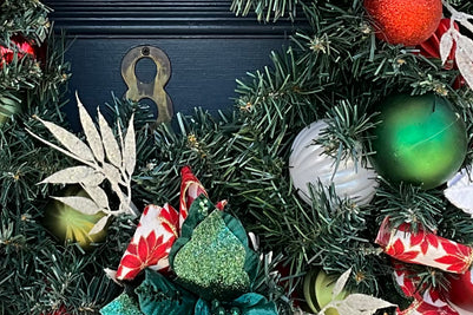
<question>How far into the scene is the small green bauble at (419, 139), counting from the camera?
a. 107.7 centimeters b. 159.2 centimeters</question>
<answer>a.</answer>
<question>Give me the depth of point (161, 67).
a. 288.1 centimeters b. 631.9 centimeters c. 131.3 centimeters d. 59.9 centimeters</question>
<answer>c.</answer>
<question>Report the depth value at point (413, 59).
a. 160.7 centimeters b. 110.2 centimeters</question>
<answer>b.</answer>
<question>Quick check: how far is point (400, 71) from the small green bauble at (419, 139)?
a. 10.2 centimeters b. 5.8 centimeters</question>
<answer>b.</answer>
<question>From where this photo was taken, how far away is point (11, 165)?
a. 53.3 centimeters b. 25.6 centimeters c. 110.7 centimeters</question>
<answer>c.</answer>
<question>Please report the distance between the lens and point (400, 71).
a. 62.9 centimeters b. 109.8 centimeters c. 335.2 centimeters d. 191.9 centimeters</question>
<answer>b.</answer>
